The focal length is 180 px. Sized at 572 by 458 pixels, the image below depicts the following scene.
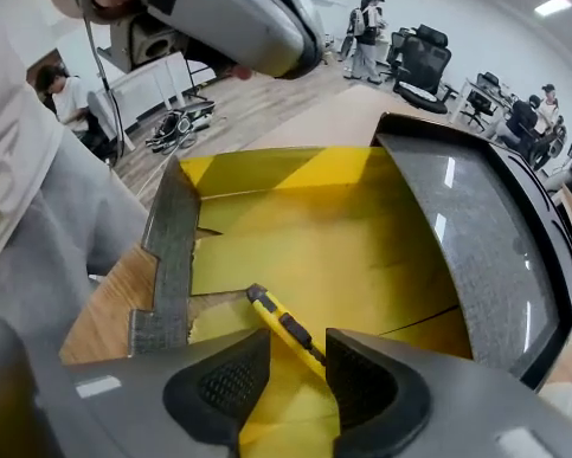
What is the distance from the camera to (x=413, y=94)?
1.24 m

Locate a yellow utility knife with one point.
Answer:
(286, 328)

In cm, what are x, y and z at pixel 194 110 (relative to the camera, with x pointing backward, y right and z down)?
(-154.2, -92.4, -119.8)

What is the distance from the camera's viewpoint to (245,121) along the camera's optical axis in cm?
164.2

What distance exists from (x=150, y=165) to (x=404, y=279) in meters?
1.88

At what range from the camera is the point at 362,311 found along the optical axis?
5.00 inches

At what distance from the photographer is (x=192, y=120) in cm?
155.9

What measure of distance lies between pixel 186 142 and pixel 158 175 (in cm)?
42.4

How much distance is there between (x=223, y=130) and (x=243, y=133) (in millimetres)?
209

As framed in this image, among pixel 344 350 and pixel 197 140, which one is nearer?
pixel 344 350

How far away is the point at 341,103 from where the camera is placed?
0.989 ft

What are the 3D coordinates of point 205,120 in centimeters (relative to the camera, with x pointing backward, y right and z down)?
(-159.5, -81.6, -110.2)

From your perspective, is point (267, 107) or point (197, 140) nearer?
point (197, 140)

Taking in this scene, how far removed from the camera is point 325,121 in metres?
0.27

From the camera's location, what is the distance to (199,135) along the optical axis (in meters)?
1.52

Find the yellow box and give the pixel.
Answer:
[310, 227]

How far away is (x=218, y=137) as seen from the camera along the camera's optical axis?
4.908 ft

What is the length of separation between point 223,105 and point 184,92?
0.87 m

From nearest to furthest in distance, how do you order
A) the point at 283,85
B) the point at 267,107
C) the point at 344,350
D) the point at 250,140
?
1. the point at 344,350
2. the point at 250,140
3. the point at 267,107
4. the point at 283,85
